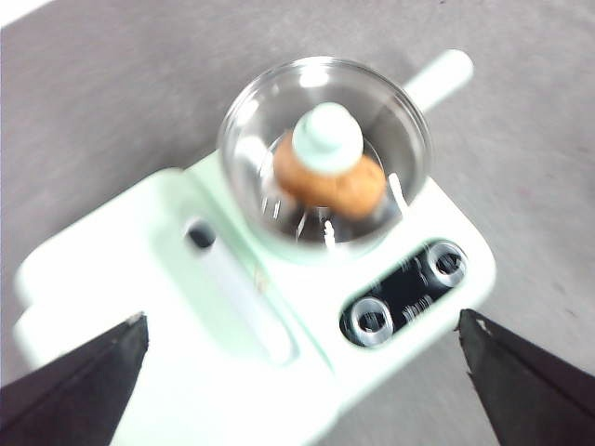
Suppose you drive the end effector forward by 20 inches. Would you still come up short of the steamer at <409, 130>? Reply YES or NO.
NO
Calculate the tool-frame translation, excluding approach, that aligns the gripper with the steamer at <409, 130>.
3.0 inches right, 1.0 inches up
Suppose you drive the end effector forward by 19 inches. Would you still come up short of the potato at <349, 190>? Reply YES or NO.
NO
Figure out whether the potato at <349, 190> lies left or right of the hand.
right
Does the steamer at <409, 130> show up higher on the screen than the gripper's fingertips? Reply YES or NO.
YES
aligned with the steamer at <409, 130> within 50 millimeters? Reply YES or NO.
NO
